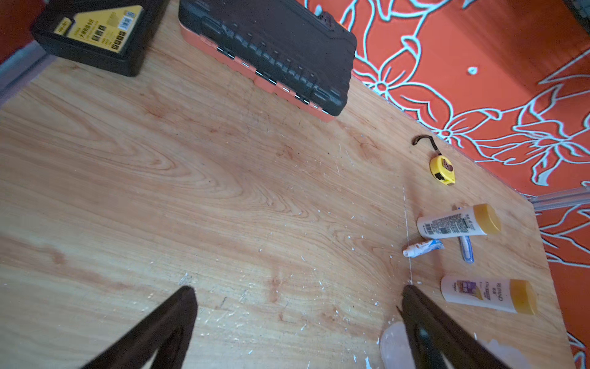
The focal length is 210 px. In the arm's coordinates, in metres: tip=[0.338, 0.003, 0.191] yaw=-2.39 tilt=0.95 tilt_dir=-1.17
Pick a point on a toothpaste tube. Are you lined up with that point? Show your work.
Toothpaste tube: at (418, 249)
Going straight down, the gripper lands at: (233, 281)
Gap right in the image ≈ 0.305 m
Gap up in the image ≈ 0.044 m
Image right, in the arm's axes = (cos(yaw), sin(yaw)) = (cos(-2.39), sin(-2.39)) = (-0.731, -0.683)
Image up, in the arm's axes = (-sin(yaw), cos(yaw)) = (0.683, -0.731)
Move = gap right · image right + gap up · image up = 0.305 · (-0.731, -0.683) + 0.044 · (0.683, -0.731) = (-0.193, -0.240) m
Goal = tip + move = (0.338, 0.003) + (-0.193, -0.240) = (0.145, -0.237) m
Distance to move = √((-0.193)² + (-0.240)²) = 0.308 m
Lined up (within 0.02 m)? 0.308 ≥ 0.02, so no
